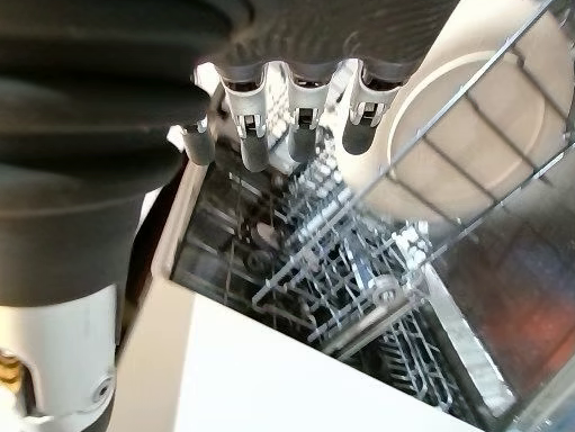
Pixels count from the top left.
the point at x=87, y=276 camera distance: 2 inches
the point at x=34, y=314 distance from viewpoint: 2 inches
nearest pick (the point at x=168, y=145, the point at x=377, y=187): The point at x=168, y=145
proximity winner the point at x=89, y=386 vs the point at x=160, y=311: The point at x=89, y=386
